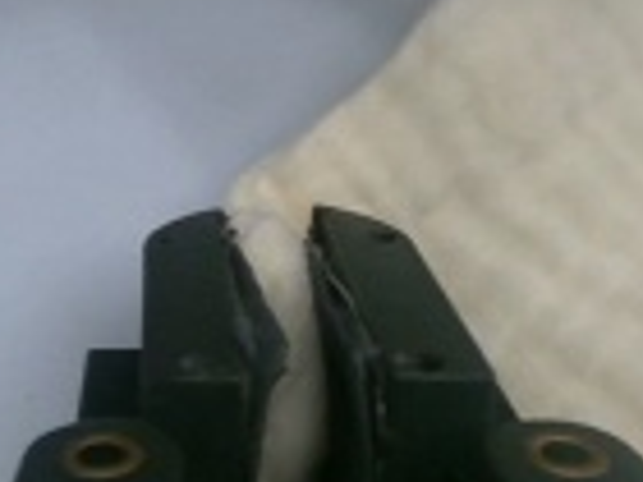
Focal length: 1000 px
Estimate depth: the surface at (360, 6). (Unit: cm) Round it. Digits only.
15

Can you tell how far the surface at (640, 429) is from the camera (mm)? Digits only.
100

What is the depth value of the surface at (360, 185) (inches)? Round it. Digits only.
4

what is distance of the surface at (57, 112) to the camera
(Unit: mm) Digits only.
135

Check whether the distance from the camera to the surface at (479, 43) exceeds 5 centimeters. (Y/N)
Y.

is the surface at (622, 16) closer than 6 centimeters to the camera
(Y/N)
N.

